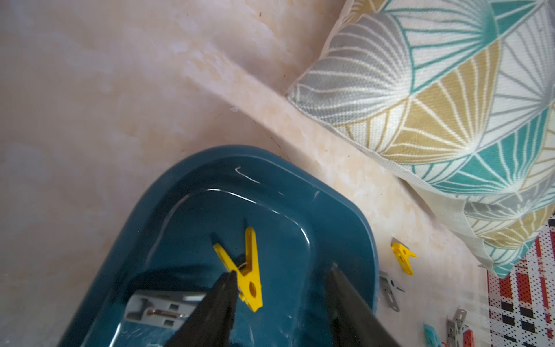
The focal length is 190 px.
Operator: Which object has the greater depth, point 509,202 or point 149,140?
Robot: point 509,202
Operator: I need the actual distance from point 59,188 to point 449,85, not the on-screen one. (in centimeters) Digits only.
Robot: 23.1
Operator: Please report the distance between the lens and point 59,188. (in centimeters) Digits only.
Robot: 10.4
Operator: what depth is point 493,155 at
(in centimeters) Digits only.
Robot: 15.3
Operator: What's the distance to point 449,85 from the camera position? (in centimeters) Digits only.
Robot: 12.0
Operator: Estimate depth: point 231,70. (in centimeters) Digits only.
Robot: 17.0
